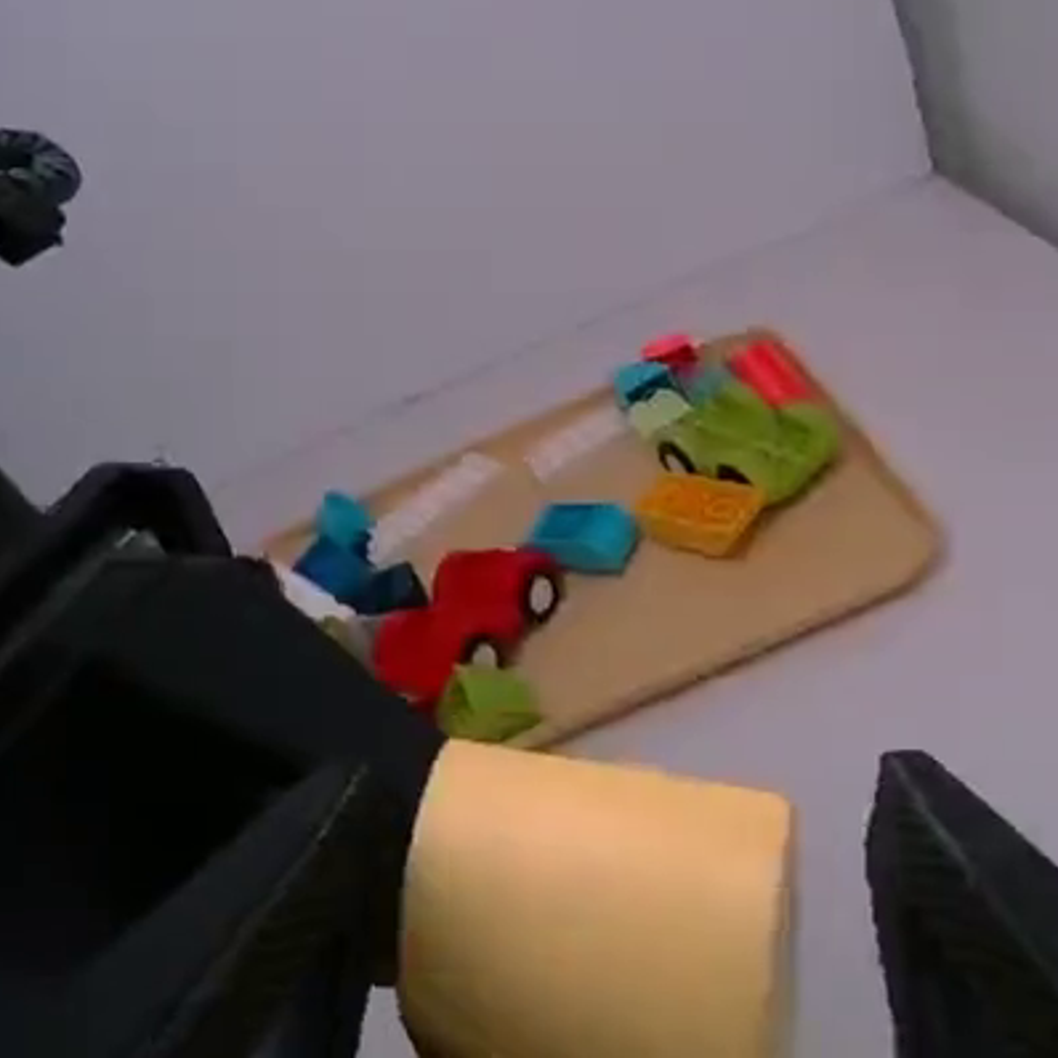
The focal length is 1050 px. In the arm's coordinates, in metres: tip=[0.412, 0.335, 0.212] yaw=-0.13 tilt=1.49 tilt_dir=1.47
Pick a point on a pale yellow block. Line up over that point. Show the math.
Pale yellow block: at (596, 915)
Spot straight below the gripper: (630, 814)
Offset right in the image ≈ -0.001 m
Offset up in the image ≈ -0.014 m
Image right, in the arm's axes = (cos(yaw), sin(yaw)) = (cos(-0.13), sin(-0.13)) = (0.992, -0.130)
Image up, in the arm's axes = (-sin(yaw), cos(yaw)) = (0.130, 0.992)
Move = offset right · image right + offset up · image up = -0.001 · (0.992, -0.130) + (-0.014) · (0.130, 0.992) = (-0.003, -0.014) m
Target = tip + move = (0.412, 0.335) + (-0.003, -0.014) = (0.409, 0.321) m
Length of the move = √((-0.003)² + (-0.014)²) = 0.014 m
Lined up before moving (within 0.02 m)? 0.014 < 0.02, so yes
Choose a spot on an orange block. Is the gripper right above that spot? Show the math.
Orange block: at (697, 514)
Spot straight below the gripper: (630, 814)
Offset right in the image ≈ -0.045 m (as if seen from straight overhead; perspective puts the point's pixel right of the landing spot)
Offset up in the image ≈ 0.356 m
Image right, in the arm's axes = (cos(yaw), sin(yaw)) = (cos(-0.13), sin(-0.13)) = (0.992, -0.130)
Image up, in the arm's axes = (-sin(yaw), cos(yaw)) = (0.130, 0.992)
Move = offset right · image right + offset up · image up = -0.045 · (0.992, -0.130) + 0.356 · (0.130, 0.992) = (0.002, 0.359) m
Target = tip + move = (0.412, 0.335) + (0.002, 0.359) = (0.414, 0.694) m
Length of the move = √(0.002² + 0.359²) = 0.359 m
Lined up (within 0.02 m)? 0.359 ≥ 0.02, so no
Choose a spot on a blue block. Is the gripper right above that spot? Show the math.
Blue block: at (586, 538)
Spot straight below the gripper: (630, 814)
Offset right in the image ≈ -0.103 m
Offset up in the image ≈ 0.363 m
Image right, in the arm's axes = (cos(yaw), sin(yaw)) = (cos(-0.13), sin(-0.13)) = (0.992, -0.130)
Image up, in the arm's axes = (-sin(yaw), cos(yaw)) = (0.130, 0.992)
Move = offset right · image right + offset up · image up = -0.103 · (0.992, -0.130) + 0.363 · (0.130, 0.992) = (-0.055, 0.373) m
Target = tip + move = (0.412, 0.335) + (-0.055, 0.373) = (0.357, 0.708) m
Length of the move = √((-0.055)² + 0.373²) = 0.377 m
Lined up (within 0.02 m)? 0.377 ≥ 0.02, so no
